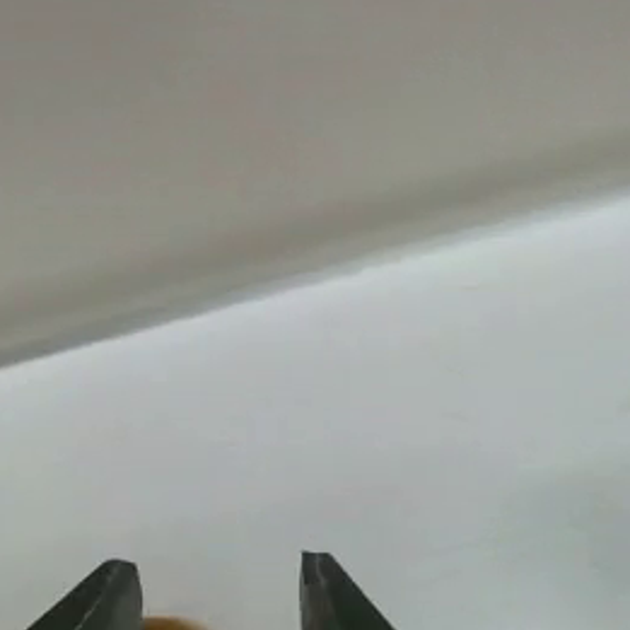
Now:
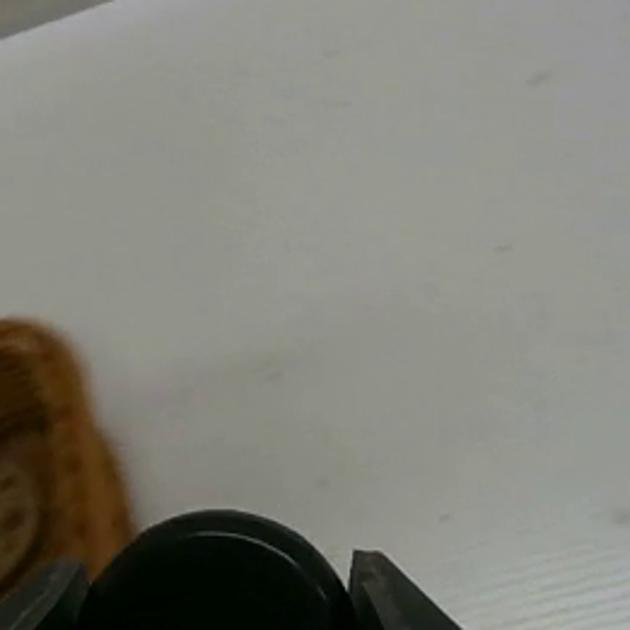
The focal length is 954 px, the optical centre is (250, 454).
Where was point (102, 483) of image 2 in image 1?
out of view
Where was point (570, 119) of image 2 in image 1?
out of view
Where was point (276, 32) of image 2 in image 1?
[405, 342]
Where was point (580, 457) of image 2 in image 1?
out of view
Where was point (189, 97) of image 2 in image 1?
[326, 396]
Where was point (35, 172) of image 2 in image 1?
[186, 452]
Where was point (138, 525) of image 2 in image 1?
out of view
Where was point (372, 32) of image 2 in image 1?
[491, 350]
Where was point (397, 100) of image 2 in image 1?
[512, 416]
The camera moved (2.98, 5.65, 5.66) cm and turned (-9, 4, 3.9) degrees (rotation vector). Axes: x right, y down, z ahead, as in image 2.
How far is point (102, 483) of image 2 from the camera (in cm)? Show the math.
Match in image 1: out of view, so can't triangulate
Estimated depth: about 31.1 cm
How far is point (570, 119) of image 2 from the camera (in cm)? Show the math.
Match in image 1: out of view, so can't triangulate
Estimated depth: about 40.5 cm
